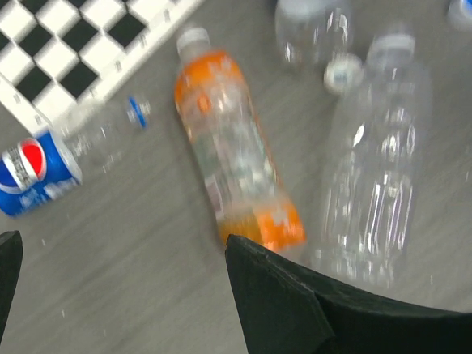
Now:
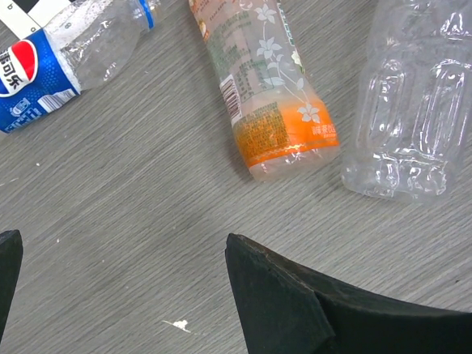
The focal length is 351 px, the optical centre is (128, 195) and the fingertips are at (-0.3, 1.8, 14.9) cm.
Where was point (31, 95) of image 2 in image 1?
[38, 185]
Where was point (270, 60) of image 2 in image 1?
[245, 168]
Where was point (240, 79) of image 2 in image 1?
[221, 183]
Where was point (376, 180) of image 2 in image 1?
[337, 270]
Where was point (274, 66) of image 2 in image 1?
[249, 174]
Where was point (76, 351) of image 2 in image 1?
out of view
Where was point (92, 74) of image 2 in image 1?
[92, 164]
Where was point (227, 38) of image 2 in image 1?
[210, 147]
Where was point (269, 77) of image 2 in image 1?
[245, 184]
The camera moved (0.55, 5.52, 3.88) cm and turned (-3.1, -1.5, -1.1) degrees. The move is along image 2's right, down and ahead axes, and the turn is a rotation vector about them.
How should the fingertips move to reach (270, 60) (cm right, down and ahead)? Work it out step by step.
Match in image 1: (245, 168)
Lens distortion: small
Without the rotation = (245, 168) rotated by (3.1, 1.5, 1.1) degrees = (257, 151)
Parallax in y = 151 - 60 = 91 px
Pixels from centre = 151 - 195 = -44 px
Depth = (focal length × move down - pixels from centre × move ahead) / parallax = (351 × 5.52 - (-44) × 3.88) / 91 = (1937.52 - (-170.72)) / 91 = 2108.24 / 91 = 23.2 cm
Right of the camera = (x - centre x) × depth / focal length = (270 - 128) × 23.2 / 351 = 9.4 cm
Down from the camera = (y - centre y) × depth / focal length = (60 - 195) × 23.2 / 351 = -8.9 cm
From the fingertips = (right, down, depth) - fingertips = (9.4, -8.9, 23.2) - (-0.3, 1.8, 14.9) = (9.7, -10.7, 8.3) cm
Between the fingers? no
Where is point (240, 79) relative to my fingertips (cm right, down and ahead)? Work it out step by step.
Match in image 1: (221, 183)
Lens distortion: small
Without the rotation = (221, 183) rotated by (3.1, 1.5, 1.1) degrees = (232, 166)
Parallax in y = 166 - 79 = 87 px
Pixels from centre = 166 - 195 = -29 px
Depth = (focal length × move down - pixels from centre × move ahead) / parallax = (351 × 5.52 - (-29) × 3.88) / 87 = (1937.52 - (-112.52)) / 87 = 2050.04 / 87 = 23.6 cm
Right of the camera = (x - centre x) × depth / focal length = (240 - 128) × 23.6 / 351 = 7.5 cm
Down from the camera = (y - centre y) × depth / focal length = (79 - 195) × 23.6 / 351 = -7.8 cm
From the fingertips = (right, down, depth) - fingertips = (7.5, -7.8, 23.6) - (-0.3, 1.8, 14.9) = (7.8, -9.6, 8.7) cm
Between the fingers? no
